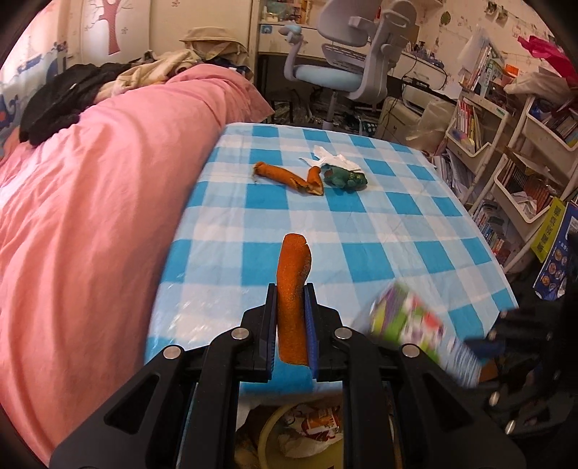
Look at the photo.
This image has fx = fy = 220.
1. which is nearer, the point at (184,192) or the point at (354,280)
The point at (354,280)
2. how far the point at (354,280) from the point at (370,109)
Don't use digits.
One hundred sixty-nine centimetres
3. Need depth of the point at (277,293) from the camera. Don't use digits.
Eleven centimetres
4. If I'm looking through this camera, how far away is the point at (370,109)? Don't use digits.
One hundred forty-four centimetres
